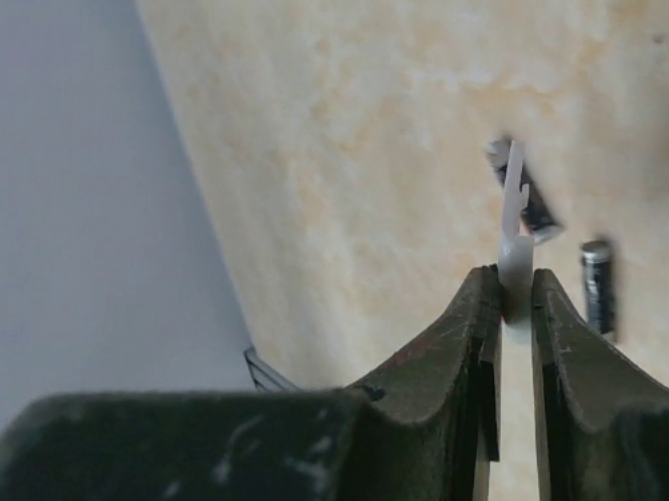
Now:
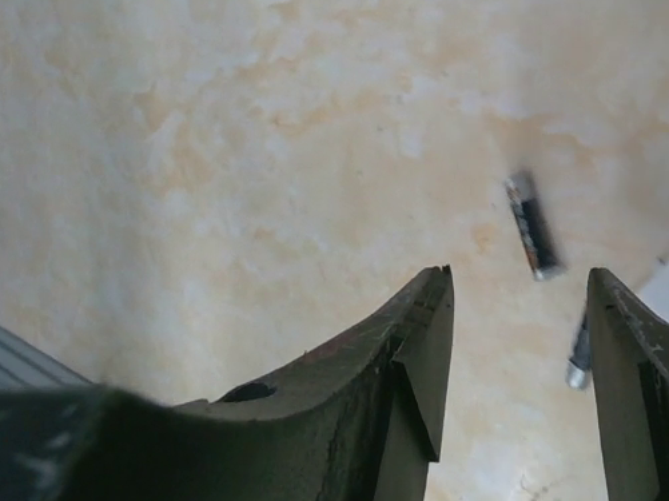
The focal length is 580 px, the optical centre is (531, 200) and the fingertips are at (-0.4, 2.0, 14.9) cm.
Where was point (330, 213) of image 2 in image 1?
[394, 219]
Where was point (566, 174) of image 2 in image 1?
[537, 126]
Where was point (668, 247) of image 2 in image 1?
[641, 181]
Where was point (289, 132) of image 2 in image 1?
[352, 154]
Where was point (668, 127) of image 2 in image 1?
[603, 45]
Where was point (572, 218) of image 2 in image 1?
[555, 172]
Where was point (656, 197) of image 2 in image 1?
[615, 128]
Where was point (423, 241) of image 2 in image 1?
[457, 227]
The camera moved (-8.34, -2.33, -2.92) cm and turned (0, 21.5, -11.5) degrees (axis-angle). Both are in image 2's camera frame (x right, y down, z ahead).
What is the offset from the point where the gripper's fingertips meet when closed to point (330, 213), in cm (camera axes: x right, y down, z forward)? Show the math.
Same point in image 1: (394, 219)
Lens distortion: small
Without the rotation = (394, 219) rotated by (0, -21.5, 11.5) degrees = (128, 165)
Shift in x = 128 - 330 = -202 px
Pixels from centre = 128 - 531 = -403 px
Depth = (focal length * move right - pixels from centre * move ahead) / shift = (580 * (-8.34) - (-403) * (-2.92)) / (-202) = (-4837.2 - 1176.76) / (-202) = -6013.96 / (-202) = 29.8 cm
Right of the camera = (x - centre x) * depth / focal length = (330 - 531) * 29.8 / 580 = -10.3 cm
Down from the camera = (y - centre y) * depth / focal length = (213 - 200) * 29.8 / 580 = 0.7 cm
Offset = (right, down, depth) - fingertips = (-10.3, 0.7, 29.8) - (-0.4, 2.0, 14.9) = (-9.9, -1.3, 14.9) cm
Between the fingers? no
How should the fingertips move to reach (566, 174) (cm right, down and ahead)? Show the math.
Same point in image 1: (537, 126)
Lens distortion: small
Without the rotation = (537, 126) rotated by (0, -21.5, 11.5) degrees = (327, 101)
Shift in x = 327 - 566 = -239 px
Pixels from centre = 327 - 531 = -204 px
Depth = (focal length * move right - pixels from centre * move ahead) / shift = (580 * (-8.34) - (-204) * (-2.92)) / (-239) = (-4837.2 - 595.68) / (-239) = -5432.88 / (-239) = 22.7 cm
Right of the camera = (x - centre x) * depth / focal length = (566 - 531) * 22.7 / 580 = 1.4 cm
Down from the camera = (y - centre y) * depth / focal length = (174 - 200) * 22.7 / 580 = -1.0 cm
Offset = (right, down, depth) - fingertips = (1.4, -1.0, 22.7) - (-0.4, 2.0, 14.9) = (1.8, -3.0, 7.8) cm
Between the fingers? no
